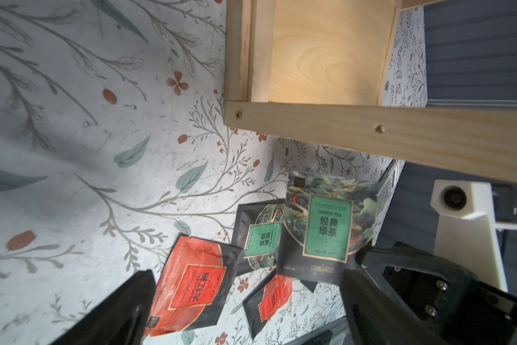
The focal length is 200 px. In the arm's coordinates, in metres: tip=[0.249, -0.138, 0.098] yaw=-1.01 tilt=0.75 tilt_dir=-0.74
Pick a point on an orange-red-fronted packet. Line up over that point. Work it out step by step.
Orange-red-fronted packet: pixel (199, 270)
Where the gripper would land: (173, 212)
Offset right in the picture ≈ 0.016 m
Offset up in the picture ≈ -0.061 m
Picture right, in the arm's axes = (cos(yaw), sin(yaw)) = (cos(-1.01), sin(-1.01)) = (0.532, -0.847)
Picture up, in the arm's axes = (-sin(yaw), cos(yaw)) = (0.847, 0.532)
Move = offset right * picture right + offset up * picture up = 0.016 * (0.532, -0.847) + (-0.061) * (0.847, 0.532) = (-0.043, -0.046) m
Goal = tip + move = (0.249, -0.138) + (-0.043, -0.046) = (0.206, -0.184) m
Length of the move = sqrt((-0.043)^2 + (-0.046)^2) = 0.063 m
Lined up before moving (within 0.02 m)? 0.063 >= 0.02, so no
